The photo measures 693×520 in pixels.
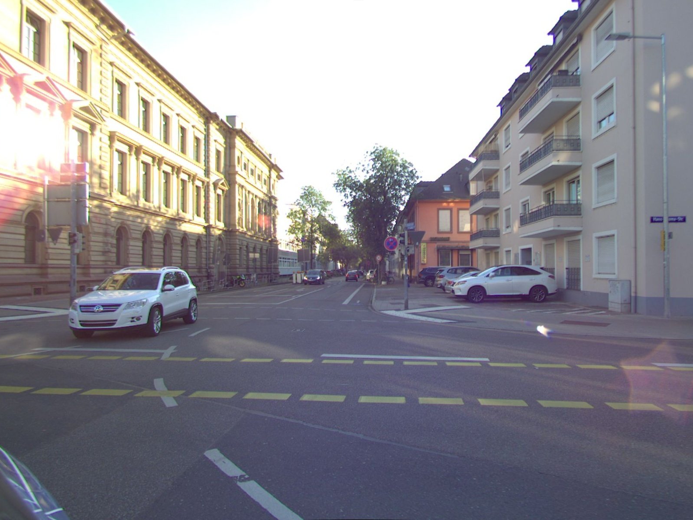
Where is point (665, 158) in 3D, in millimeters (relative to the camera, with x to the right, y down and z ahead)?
(10059, -3097, 13255)

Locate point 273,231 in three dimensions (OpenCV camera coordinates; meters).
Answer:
(-10.80, -4.12, 65.03)

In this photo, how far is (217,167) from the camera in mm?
45893

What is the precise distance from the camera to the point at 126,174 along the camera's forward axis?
2953cm

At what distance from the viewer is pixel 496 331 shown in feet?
35.8

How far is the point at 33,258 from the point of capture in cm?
2179

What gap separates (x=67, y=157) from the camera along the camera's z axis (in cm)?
2341

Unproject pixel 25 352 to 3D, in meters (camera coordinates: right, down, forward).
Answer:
(-6.15, 1.71, 8.52)

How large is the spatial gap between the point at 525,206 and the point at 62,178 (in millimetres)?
23831

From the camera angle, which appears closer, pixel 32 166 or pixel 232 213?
pixel 32 166

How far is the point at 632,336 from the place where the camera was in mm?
10232

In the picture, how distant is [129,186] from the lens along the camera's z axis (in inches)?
1174

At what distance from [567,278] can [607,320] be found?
23.3ft

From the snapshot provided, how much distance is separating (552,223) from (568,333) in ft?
27.7

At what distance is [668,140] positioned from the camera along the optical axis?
1315 centimetres

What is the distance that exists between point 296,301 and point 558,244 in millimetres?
13104

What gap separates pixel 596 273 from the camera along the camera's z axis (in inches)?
647

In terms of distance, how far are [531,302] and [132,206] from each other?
25.4 meters

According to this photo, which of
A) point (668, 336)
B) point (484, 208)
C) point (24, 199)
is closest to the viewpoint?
point (668, 336)

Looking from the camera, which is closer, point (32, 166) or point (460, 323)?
point (460, 323)

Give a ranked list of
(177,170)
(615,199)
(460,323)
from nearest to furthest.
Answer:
(460,323)
(615,199)
(177,170)

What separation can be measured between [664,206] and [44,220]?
86.5 feet

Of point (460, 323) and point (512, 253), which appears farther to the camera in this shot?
point (512, 253)
